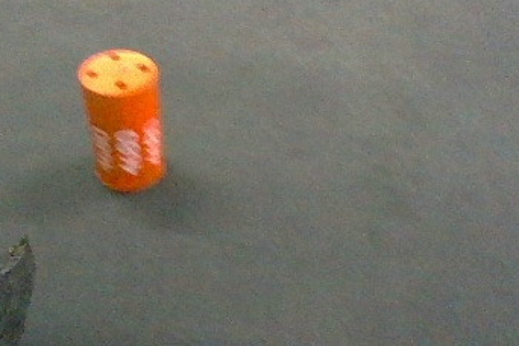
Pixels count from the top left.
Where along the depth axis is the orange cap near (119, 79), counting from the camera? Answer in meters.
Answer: That's 0.36 meters.
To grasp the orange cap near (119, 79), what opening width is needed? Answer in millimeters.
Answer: 42 millimeters, roughly.
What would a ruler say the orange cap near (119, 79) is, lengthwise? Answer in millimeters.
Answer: My estimate is 90 millimeters.
